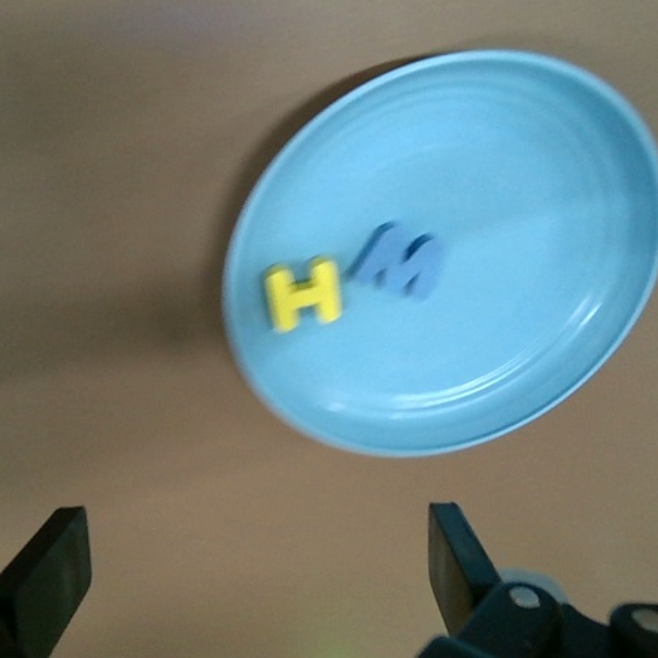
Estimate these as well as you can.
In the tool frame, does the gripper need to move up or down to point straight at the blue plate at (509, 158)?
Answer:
up
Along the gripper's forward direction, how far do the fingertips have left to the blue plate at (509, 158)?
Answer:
approximately 95 mm
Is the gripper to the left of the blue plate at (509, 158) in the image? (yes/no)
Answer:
yes
